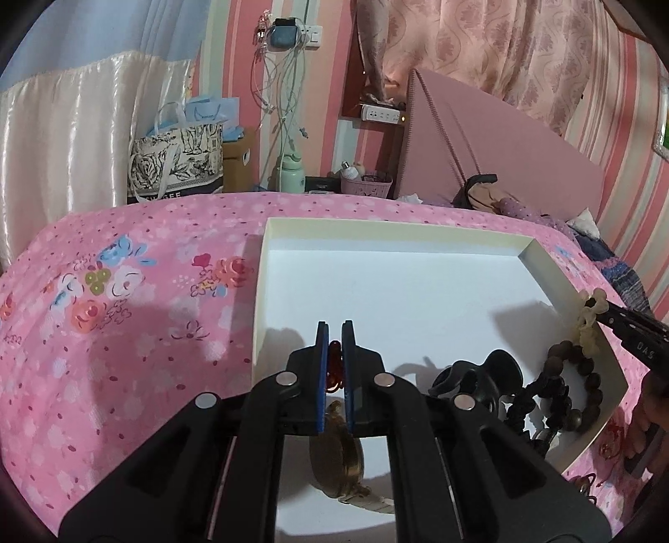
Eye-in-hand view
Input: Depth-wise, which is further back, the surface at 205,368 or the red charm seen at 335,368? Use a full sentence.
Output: Of the surface at 205,368 and the red charm seen at 335,368, the one with the larger depth is the surface at 205,368.
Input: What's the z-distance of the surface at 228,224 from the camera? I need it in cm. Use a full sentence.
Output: The distance between the lens and the surface at 228,224 is 24.6 centimeters.
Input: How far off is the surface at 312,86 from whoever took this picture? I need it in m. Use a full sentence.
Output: Relative to the camera, the surface at 312,86 sits at a depth of 0.749 meters.
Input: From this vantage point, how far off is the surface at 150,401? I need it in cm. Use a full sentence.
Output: The surface at 150,401 has a depth from the camera of 10.9 centimeters.
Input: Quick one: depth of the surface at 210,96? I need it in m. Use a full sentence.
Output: In this image, the depth of the surface at 210,96 is roughly 0.678 meters.
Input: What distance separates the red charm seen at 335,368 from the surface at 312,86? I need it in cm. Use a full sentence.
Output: The 3D distance between the red charm seen at 335,368 and the surface at 312,86 comes to 93.3 centimeters.
